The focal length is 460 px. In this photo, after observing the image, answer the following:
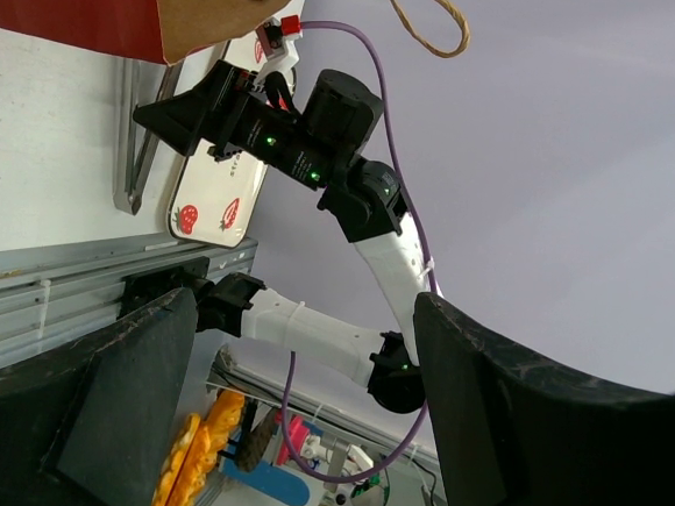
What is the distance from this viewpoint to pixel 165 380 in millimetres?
119

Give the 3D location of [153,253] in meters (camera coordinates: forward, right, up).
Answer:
(0.648, -0.266, 0.000)

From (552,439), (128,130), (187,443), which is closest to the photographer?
(552,439)

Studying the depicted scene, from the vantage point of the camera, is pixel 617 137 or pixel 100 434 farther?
pixel 617 137

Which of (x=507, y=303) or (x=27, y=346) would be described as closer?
(x=27, y=346)

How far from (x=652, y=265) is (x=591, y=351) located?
17.9cm

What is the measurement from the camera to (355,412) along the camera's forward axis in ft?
3.155

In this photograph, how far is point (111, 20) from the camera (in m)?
0.145

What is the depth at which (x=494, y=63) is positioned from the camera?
802 millimetres

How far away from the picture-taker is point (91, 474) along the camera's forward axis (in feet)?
0.263

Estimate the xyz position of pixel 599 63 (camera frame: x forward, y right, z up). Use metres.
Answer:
(0.761, 0.433, 0.314)

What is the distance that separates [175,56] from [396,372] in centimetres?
50.4

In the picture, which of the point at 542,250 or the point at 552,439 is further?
the point at 542,250

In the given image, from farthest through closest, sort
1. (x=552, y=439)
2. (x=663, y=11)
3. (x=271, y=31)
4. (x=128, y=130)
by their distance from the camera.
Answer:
(x=663, y=11), (x=128, y=130), (x=271, y=31), (x=552, y=439)

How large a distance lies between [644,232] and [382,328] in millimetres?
489

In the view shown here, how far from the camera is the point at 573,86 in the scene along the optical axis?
2.546 ft

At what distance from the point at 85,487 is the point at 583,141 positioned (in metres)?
0.875

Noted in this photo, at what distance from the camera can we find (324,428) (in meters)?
0.950

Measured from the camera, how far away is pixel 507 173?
0.822 meters

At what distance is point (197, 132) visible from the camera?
44.4 cm

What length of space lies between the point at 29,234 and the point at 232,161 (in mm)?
376

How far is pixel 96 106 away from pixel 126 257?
0.210 metres

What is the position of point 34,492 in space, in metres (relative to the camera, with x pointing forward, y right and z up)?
(0.067, -0.046, -0.036)
